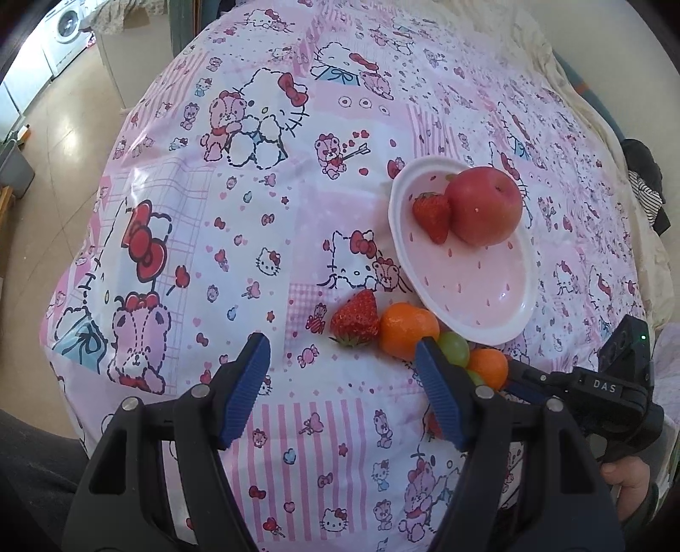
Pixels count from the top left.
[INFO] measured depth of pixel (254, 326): 17 centimetres.
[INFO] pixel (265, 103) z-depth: 20 centimetres.
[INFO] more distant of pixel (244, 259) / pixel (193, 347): Pixel (244, 259).
